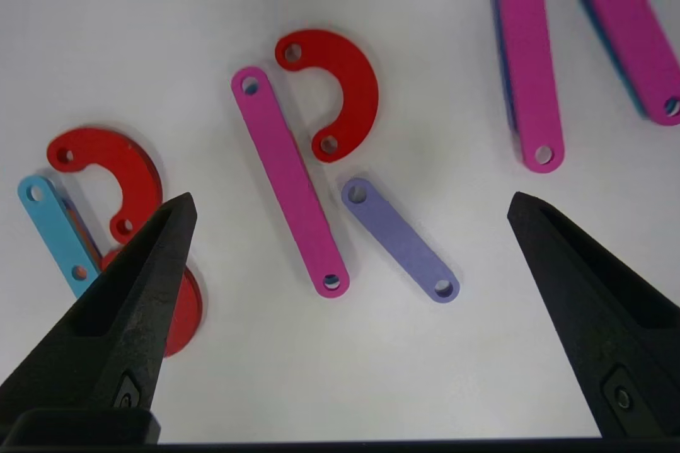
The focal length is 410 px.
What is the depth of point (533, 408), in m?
0.240
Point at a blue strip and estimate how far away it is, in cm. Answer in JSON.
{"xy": [56, 234], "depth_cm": 22.9}
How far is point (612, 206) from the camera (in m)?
0.215
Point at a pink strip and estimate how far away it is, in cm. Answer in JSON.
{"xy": [290, 183], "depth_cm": 21.6}
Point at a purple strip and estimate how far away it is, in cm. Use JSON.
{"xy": [401, 240], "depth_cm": 22.3}
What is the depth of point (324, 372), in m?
0.246
